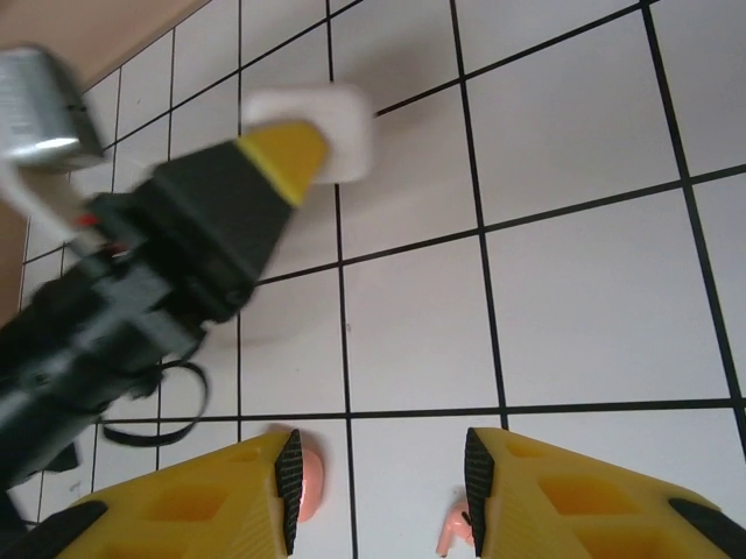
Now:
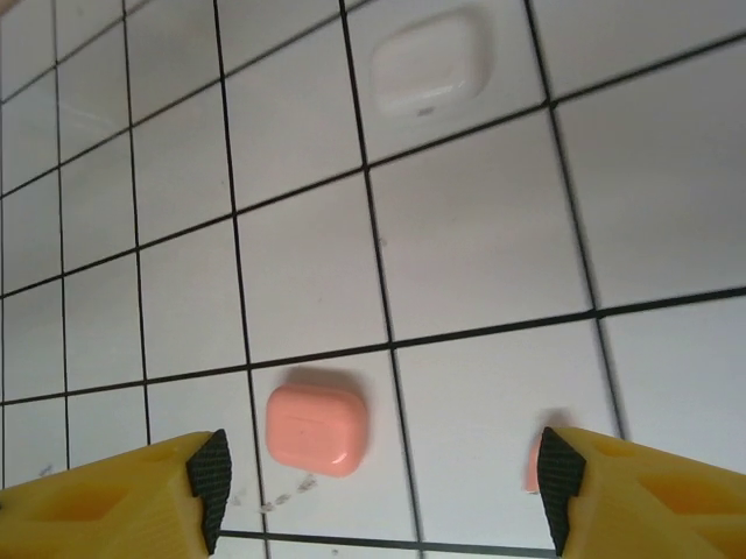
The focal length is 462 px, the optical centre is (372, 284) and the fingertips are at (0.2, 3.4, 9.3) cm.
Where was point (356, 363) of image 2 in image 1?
[319, 427]
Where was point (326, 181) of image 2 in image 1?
[309, 271]
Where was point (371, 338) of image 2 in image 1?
[333, 407]
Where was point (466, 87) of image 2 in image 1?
[419, 206]
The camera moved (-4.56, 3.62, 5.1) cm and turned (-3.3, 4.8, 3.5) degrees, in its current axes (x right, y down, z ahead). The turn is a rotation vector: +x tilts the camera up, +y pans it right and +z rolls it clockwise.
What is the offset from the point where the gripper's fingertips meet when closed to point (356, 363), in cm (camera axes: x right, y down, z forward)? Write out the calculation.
Match in image 1: (319, 427)
Lens distortion: small
Corrected for the turn = (319, 427) rotated by (3.3, -4.8, -3.5) degrees = (289, 404)
Shift in x = 289 - 356 = -67 px
Pixels from centre = 289 - 372 = -83 px
Depth = (focal length * move right - pixels from centre * move ahead) / shift = (462 * (-4.56) - (-83) * 5.1) / (-67) = (-2106.72 - (-423.3)) / (-67) = -1683.42 / (-67) = 25.1 cm
Right of the camera = (x - centre x) * depth / focal length = (356 - 372) * 25.1 / 462 = -0.9 cm
Down from the camera = (y - centre y) * depth / focal length = (363 - 284) * 25.1 / 462 = 4.3 cm
Offset = (right, down, depth) - fingertips = (-0.9, 4.3, 25.1) - (0.2, 3.4, 9.3) = (-1.1, 0.9, 15.8) cm
Is that point where the fingertips would close? no
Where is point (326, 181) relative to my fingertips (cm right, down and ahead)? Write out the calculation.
Match in image 1: (309, 271)
Lens distortion: small
Corrected for the turn = (309, 271) rotated by (3.3, -4.8, -3.5) degrees = (267, 249)
Shift in y = 249 - 181 = 68 px
Pixels from centre = 249 - 284 = -35 px
Depth = (focal length * move down - pixels from centre * move ahead) / shift = (462 * 3.62 - (-35) * 5.1) / 68 = (1672.44 - (-178.5)) / 68 = 1850.94 / 68 = 27.2 cm
Right of the camera = (x - centre x) * depth / focal length = (326 - 372) * 27.2 / 462 = -2.7 cm
Down from the camera = (y - centre y) * depth / focal length = (181 - 284) * 27.2 / 462 = -6.1 cm
Offset = (right, down, depth) - fingertips = (-2.7, -6.1, 27.2) - (0.2, 3.4, 9.3) = (-2.9, -9.5, 17.9) cm
Is that point where the fingertips would close? no
